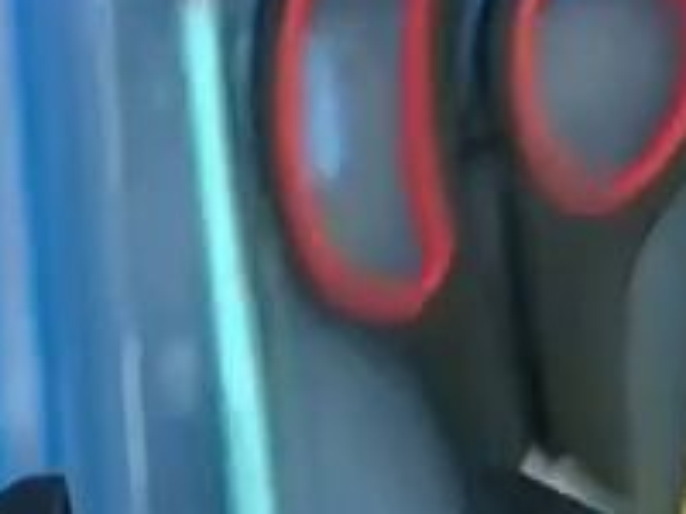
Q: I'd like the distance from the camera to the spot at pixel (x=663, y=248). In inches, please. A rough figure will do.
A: Roughly 7 inches from the viewpoint.
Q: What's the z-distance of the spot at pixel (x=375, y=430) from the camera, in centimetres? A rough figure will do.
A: Around 18 centimetres.
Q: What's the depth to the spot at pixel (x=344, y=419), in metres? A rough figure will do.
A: About 0.18 metres from the camera.
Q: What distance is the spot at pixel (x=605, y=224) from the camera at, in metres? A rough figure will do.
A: The depth is 0.17 metres.
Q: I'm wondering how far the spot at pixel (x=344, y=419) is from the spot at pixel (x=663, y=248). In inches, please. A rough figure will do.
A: About 2 inches.
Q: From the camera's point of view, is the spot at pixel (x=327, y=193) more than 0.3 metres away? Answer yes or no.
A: no
